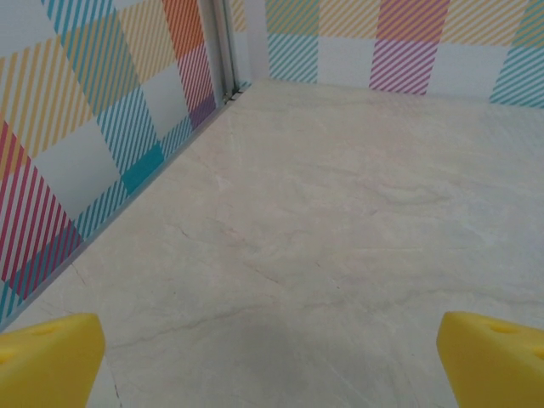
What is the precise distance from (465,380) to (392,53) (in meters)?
0.516

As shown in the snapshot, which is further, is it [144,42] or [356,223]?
[144,42]

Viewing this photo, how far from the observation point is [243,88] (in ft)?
2.041

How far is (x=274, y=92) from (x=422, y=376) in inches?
18.31

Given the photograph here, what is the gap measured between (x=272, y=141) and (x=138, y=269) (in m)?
0.240

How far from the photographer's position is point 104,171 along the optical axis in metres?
0.408

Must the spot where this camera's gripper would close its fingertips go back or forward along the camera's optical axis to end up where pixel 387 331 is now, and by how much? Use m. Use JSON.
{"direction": "forward", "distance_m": 0.158}

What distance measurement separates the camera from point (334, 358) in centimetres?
23.9

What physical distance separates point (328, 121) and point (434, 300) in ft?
0.962

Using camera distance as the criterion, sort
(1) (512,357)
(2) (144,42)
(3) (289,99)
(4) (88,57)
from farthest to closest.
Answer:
(3) (289,99)
(2) (144,42)
(4) (88,57)
(1) (512,357)

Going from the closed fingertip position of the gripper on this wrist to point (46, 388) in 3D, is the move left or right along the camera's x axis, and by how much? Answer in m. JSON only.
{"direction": "left", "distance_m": 0.049}

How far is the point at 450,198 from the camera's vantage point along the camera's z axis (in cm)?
34.9

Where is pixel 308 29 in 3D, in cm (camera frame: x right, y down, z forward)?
(6.4, -27.6, 52.2)

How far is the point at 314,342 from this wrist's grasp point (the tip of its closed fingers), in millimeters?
173

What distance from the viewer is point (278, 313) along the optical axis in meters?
0.268

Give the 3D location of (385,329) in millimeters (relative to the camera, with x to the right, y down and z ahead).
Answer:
(90, 94, 252)

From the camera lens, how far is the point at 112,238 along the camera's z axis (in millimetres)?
339

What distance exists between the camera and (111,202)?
0.428 m

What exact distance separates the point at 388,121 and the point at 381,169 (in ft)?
0.379

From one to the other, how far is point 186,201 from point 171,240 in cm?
5.7

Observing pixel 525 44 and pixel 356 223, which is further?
pixel 525 44

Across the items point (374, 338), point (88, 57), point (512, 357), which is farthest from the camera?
point (88, 57)

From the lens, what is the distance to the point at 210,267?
30.6cm

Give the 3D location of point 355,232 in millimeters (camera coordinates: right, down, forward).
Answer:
(86, 27, 324)

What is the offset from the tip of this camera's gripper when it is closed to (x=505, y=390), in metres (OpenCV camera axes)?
(0.049, 0.004, -0.024)

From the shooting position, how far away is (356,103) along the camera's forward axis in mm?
514
